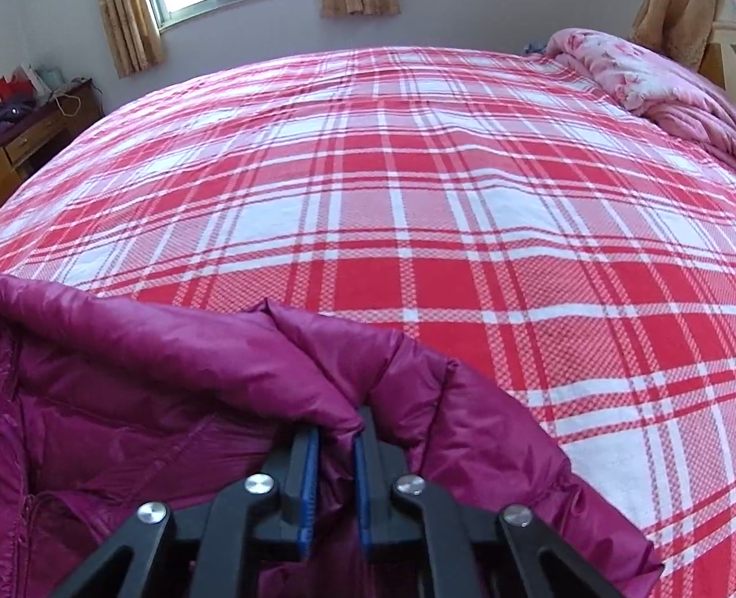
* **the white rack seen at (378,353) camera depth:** No white rack in view
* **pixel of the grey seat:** Grey seat not found
